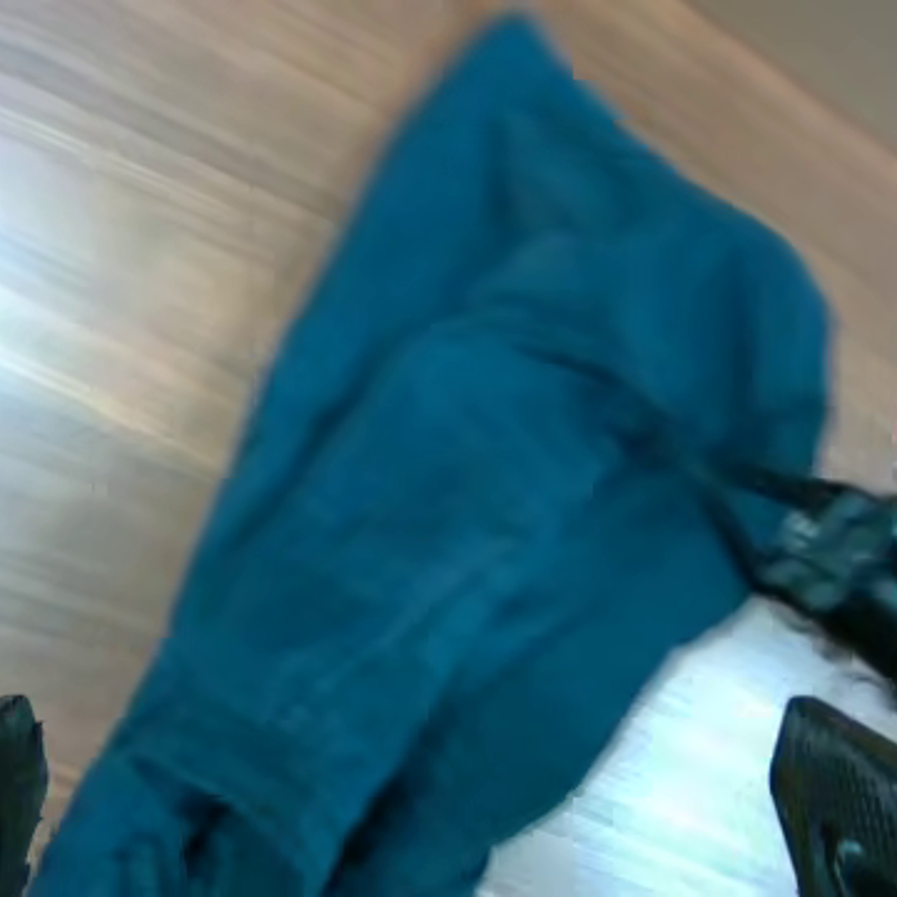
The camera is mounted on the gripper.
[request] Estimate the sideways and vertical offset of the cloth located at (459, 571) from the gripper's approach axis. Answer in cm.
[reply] Move the gripper 2.1 cm right and 14.3 cm down.
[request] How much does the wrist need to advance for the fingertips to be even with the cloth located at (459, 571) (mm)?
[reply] 241 mm ahead.
